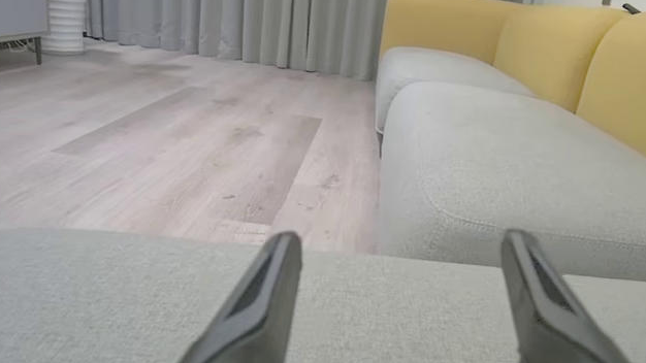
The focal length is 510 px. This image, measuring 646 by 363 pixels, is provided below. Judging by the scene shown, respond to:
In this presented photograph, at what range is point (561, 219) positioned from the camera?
0.627 metres

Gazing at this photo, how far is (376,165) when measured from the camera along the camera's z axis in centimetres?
187.7

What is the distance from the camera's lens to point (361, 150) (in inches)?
80.00

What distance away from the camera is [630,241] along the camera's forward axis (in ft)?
1.988

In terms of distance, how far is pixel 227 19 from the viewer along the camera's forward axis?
367.6cm

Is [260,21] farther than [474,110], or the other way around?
[260,21]

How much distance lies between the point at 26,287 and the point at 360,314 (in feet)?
0.719

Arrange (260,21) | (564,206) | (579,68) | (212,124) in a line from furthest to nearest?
(260,21), (212,124), (579,68), (564,206)

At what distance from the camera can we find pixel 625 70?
128.6 centimetres

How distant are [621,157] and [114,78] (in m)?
2.459

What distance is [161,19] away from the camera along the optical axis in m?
3.715

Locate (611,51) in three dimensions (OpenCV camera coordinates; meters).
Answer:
(0.852, -0.392, 1.402)

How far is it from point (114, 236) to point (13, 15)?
8.296 ft

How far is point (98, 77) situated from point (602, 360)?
287.7cm

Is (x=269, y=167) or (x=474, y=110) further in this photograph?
(x=269, y=167)

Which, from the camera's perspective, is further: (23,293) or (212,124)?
(212,124)

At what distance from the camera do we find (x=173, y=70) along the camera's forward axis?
3.076 meters

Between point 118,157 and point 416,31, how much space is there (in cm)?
187.0

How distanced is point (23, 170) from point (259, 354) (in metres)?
1.599

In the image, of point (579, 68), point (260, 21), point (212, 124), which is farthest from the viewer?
point (260, 21)

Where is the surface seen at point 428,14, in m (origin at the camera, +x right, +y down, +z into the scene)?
(0.601, -0.947, 2.845)

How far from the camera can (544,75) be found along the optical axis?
6.118 ft

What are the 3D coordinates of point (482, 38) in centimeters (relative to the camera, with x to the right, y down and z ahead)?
(87.6, -79.1, 271.6)
